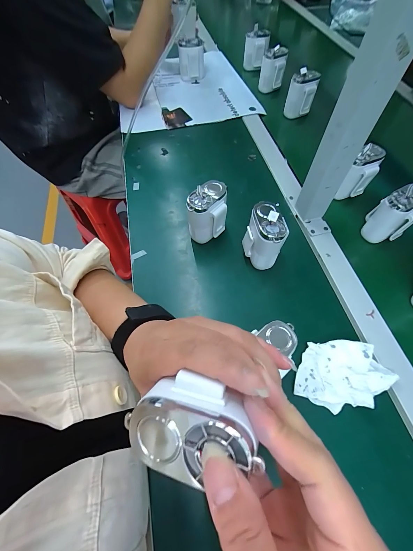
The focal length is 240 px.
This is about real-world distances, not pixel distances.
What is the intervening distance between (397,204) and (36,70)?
0.784 m

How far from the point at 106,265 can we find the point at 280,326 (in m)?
0.236

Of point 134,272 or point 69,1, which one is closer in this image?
point 134,272

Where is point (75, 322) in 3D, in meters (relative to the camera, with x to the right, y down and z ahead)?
(-0.109, 0.039, 0.200)

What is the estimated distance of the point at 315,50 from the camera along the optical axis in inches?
44.09

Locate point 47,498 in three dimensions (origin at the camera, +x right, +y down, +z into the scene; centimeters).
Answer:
(-8.8, 12.4, 13.4)

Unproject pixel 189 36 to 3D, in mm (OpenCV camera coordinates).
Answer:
(-43, -617, 624)

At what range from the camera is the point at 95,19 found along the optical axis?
49.4 cm

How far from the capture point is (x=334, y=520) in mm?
100

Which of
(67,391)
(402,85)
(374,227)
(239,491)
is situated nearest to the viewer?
(239,491)

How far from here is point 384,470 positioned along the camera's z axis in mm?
261

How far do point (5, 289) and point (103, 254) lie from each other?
120 mm

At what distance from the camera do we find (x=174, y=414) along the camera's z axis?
125 mm

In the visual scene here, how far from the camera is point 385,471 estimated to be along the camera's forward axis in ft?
0.855

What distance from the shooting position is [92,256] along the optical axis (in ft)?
0.958

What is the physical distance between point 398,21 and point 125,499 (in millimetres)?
437

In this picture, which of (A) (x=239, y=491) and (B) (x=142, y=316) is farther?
(B) (x=142, y=316)

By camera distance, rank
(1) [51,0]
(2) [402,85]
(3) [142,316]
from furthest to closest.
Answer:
1. (2) [402,85]
2. (1) [51,0]
3. (3) [142,316]

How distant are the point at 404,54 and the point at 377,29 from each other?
3.6 cm

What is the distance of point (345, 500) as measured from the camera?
0.102 metres

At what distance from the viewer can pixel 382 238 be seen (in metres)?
0.398

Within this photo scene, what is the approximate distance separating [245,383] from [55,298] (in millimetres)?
197
